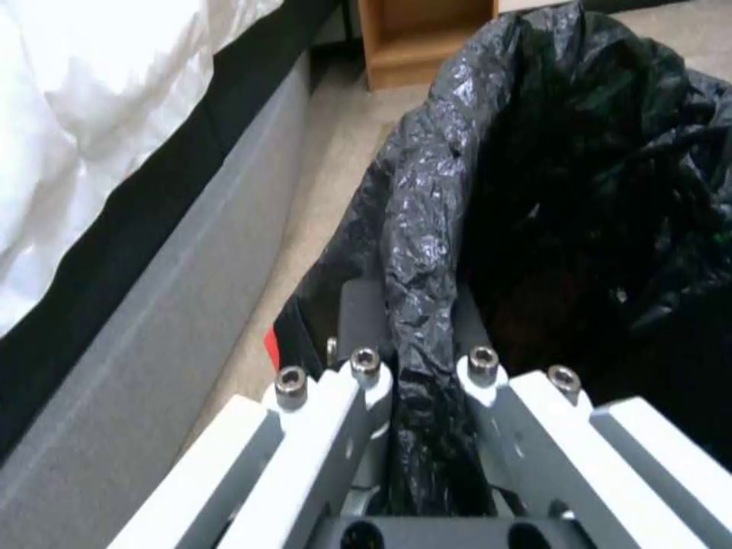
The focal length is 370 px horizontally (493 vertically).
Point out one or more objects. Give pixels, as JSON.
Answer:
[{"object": "black liner", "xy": [427, 252]}]

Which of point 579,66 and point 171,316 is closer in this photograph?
point 579,66

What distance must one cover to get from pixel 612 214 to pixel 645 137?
1.13 inches

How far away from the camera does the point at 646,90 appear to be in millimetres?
157

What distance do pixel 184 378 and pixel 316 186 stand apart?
1.620ft

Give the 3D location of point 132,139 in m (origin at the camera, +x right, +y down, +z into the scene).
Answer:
(-0.247, -0.107, 0.390)

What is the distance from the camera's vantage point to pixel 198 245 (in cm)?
51.3

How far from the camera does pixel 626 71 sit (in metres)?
0.16

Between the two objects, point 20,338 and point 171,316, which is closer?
point 20,338

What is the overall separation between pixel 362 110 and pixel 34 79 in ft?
2.95

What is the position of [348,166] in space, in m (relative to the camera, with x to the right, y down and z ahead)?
(-0.040, -0.201, 0.925)

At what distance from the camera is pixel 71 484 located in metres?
0.36

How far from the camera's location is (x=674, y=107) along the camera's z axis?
15.7 cm

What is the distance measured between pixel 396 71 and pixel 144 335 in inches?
38.26

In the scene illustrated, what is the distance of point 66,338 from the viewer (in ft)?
1.20

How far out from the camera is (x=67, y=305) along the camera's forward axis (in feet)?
1.19

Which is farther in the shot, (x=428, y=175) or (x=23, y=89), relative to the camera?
(x=23, y=89)

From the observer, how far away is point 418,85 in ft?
3.78
